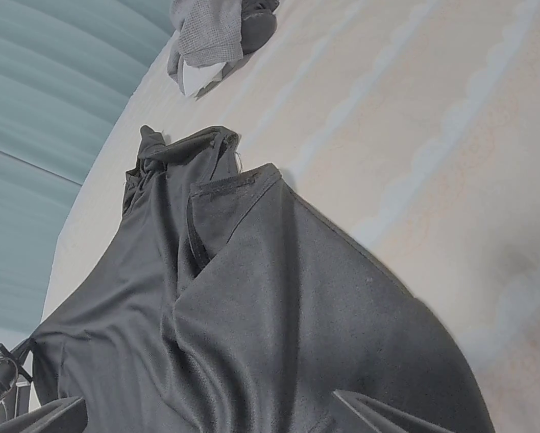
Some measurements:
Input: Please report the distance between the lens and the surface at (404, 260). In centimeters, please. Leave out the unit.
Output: 12.3
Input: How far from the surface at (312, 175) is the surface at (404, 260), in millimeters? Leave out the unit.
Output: 84
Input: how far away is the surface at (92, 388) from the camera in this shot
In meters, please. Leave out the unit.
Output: 0.252
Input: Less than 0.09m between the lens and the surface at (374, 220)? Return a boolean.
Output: false
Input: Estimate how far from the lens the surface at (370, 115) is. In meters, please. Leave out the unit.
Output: 0.173
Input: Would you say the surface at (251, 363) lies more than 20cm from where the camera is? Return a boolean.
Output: false
